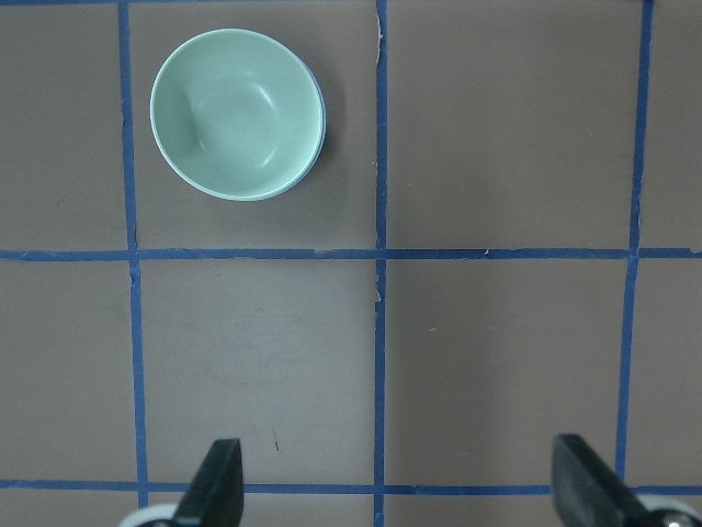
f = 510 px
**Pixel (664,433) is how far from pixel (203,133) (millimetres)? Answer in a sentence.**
Measured point to point, pixel (203,133) and pixel (664,433) are 529 millimeters apart.

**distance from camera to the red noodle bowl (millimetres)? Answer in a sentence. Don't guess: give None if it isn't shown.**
None

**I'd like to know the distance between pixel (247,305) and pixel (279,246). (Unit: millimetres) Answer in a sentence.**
The straight-line distance between pixel (247,305) and pixel (279,246) is 66 millimeters.

